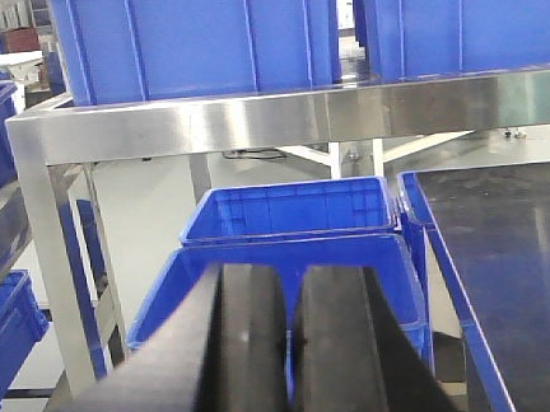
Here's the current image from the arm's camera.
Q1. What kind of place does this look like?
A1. An indoor workspace with metal tables

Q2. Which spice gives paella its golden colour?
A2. Saffron

Q3. Which lies at a shorter distance from the camera: the spot at pixel (512, 322) or the shelf at pixel (321, 116)?
A3. spot at pixel (512, 322)

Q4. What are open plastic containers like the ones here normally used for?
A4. They are used for storing, sorting or carrying items.

Q5. What distance separates the spot at pixel (35, 115) from the camera (cm)? Digits only.
A5. 71.1

Q6. Depth of the spot at pixel (546, 317) from the viewer (cm)? Digits only.
A6. 41.9

Q7. Tell me which of the spot at pixel (324, 17) and the spot at pixel (344, 328) is more distant from the lens.
A7. spot at pixel (324, 17)

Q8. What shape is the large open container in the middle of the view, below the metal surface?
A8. Rectangular

